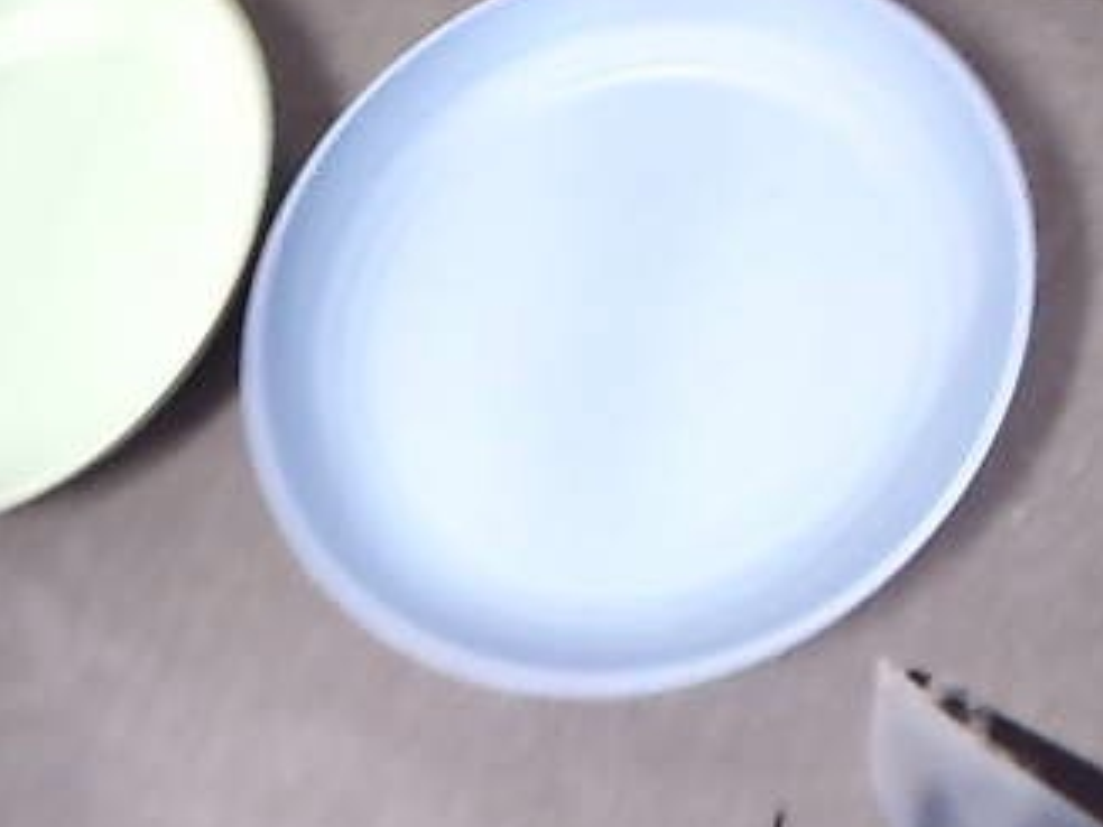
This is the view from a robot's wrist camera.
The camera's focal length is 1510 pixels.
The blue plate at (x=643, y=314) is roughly 20.4 cm across.
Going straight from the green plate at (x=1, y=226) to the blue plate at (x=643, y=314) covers 22.1 cm.
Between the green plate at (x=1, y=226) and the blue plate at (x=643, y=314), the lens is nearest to the blue plate.
